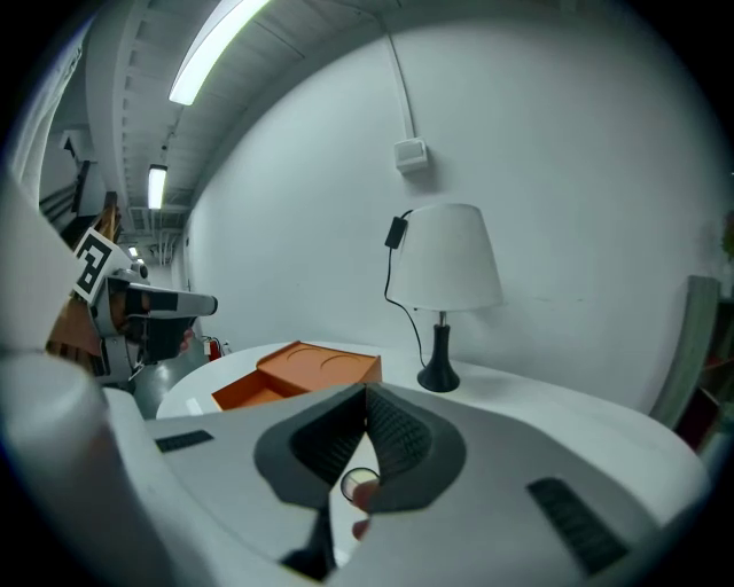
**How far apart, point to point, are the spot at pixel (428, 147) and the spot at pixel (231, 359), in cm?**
91 centimeters

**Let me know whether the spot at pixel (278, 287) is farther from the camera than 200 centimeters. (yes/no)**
no

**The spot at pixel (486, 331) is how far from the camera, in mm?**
400 millimeters

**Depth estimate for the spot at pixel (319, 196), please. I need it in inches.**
23 inches

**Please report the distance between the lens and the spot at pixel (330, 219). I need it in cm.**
58 centimeters

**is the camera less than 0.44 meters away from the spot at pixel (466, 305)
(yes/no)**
yes

